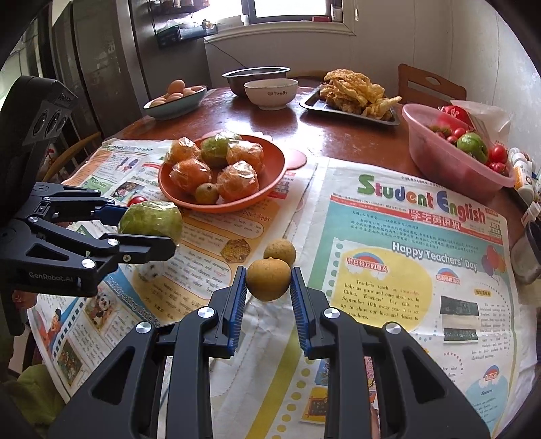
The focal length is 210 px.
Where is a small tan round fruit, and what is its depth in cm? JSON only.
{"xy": [267, 276], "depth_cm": 10.8}
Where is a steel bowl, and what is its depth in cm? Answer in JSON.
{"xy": [237, 78], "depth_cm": 42.2}
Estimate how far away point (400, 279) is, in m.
0.136
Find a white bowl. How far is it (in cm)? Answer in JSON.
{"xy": [271, 95], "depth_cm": 34.6}
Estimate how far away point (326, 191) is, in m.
0.204
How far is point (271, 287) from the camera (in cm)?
10.7
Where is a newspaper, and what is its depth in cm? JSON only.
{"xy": [397, 247], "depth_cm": 15.5}
